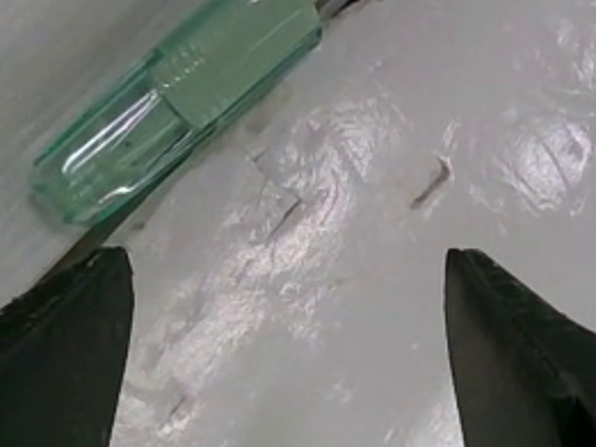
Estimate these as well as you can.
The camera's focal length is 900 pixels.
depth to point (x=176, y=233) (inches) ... 9
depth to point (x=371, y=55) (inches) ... 10
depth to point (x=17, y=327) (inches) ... 4
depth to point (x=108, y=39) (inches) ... 8
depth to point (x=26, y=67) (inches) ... 8
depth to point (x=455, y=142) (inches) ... 10
